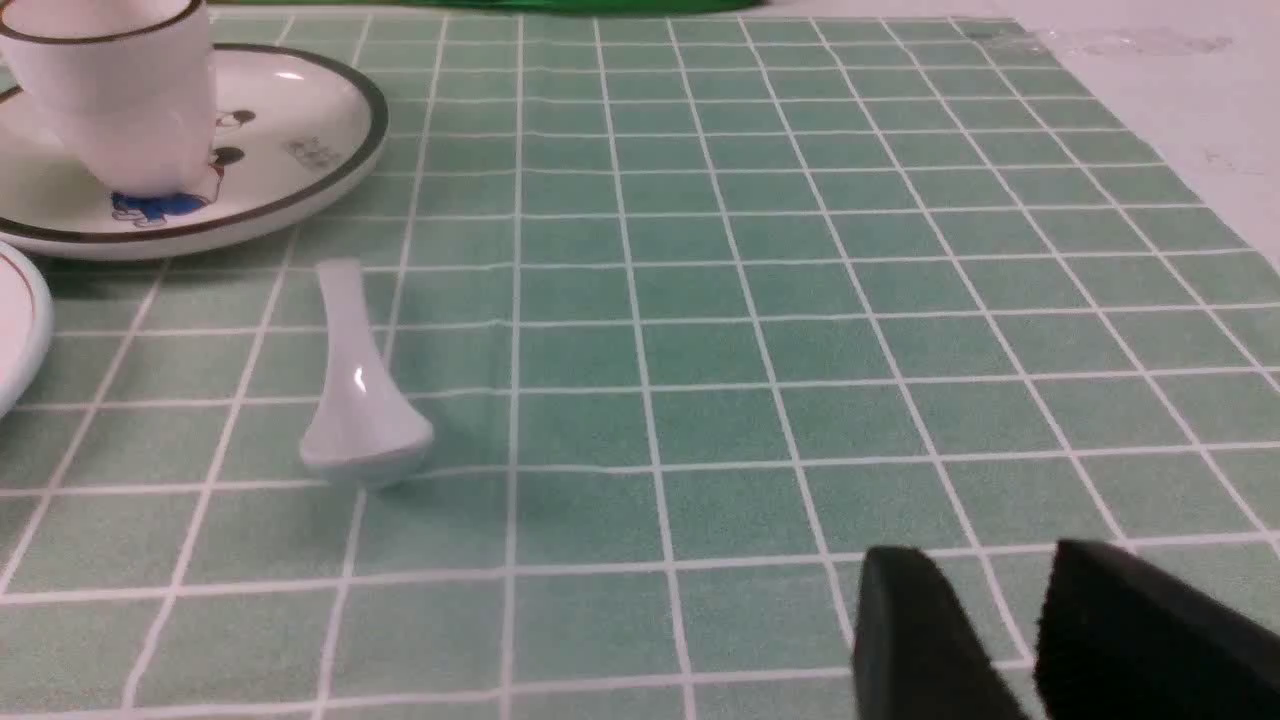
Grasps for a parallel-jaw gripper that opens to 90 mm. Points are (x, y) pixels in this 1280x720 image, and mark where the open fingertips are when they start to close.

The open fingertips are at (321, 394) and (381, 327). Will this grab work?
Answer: No

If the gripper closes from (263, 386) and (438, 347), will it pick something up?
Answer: Yes

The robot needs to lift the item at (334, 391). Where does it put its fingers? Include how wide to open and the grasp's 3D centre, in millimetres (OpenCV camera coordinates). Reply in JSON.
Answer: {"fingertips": [[295, 373], [407, 345]], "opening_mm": 40, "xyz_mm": [-112, -6, 334]}

